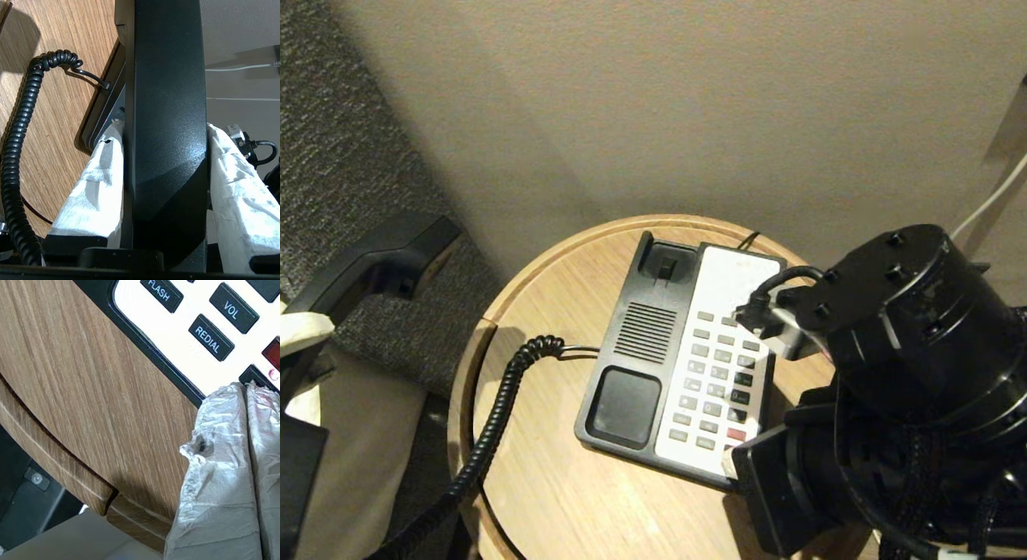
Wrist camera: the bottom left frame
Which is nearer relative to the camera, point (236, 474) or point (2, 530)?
point (236, 474)

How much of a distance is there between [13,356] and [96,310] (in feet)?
0.204

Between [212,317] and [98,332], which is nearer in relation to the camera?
[212,317]

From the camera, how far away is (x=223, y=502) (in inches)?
3.16

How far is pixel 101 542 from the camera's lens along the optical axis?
311 millimetres

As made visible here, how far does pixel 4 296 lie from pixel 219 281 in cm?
13.7

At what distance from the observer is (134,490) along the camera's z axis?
20.6 cm

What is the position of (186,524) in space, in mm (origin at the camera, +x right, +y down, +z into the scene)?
(9, 21, 78)

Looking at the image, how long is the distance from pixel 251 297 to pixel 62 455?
5.70 inches

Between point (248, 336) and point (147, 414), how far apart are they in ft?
0.263

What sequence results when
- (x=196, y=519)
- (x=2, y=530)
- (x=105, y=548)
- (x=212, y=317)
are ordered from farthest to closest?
1. (x=2, y=530)
2. (x=105, y=548)
3. (x=212, y=317)
4. (x=196, y=519)

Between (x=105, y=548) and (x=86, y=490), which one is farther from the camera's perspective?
(x=105, y=548)

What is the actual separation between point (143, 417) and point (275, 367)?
0.282 ft

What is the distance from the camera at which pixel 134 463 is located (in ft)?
0.657

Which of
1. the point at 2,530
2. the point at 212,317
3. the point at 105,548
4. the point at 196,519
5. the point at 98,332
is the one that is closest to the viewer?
the point at 196,519

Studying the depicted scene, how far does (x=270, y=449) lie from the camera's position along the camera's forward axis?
0.091m

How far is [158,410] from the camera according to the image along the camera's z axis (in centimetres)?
18.2

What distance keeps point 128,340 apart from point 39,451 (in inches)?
3.38

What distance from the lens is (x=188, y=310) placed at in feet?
0.408

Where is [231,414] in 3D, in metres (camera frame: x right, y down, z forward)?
(0.025, -0.001, 0.103)

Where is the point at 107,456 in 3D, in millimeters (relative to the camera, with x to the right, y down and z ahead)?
(-16, 19, 208)

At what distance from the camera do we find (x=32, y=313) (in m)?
0.206

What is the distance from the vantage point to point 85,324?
189mm
